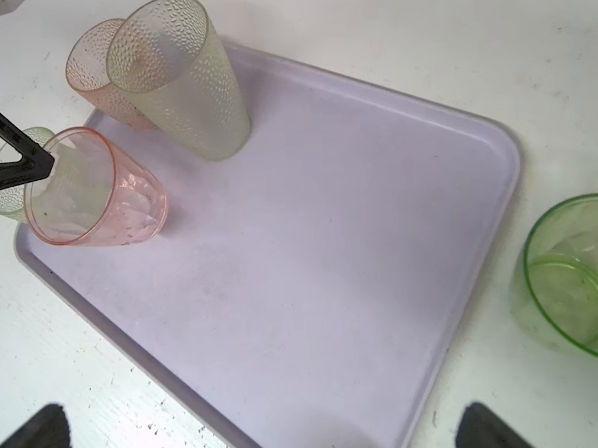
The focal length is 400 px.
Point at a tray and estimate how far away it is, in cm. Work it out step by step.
Position in the image: (287, 307)
Edges: (184, 404), (324, 72)
Span in the image = √((324 − 184)² + (404 − 72)²) = 360 px
True span ≈ 27.5 cm
Distance = focal length × true span ÷ span in the image = 400 × 27.5 ÷ 360 = 30.6 cm
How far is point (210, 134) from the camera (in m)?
0.312
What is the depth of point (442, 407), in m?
0.243
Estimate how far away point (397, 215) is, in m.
0.291
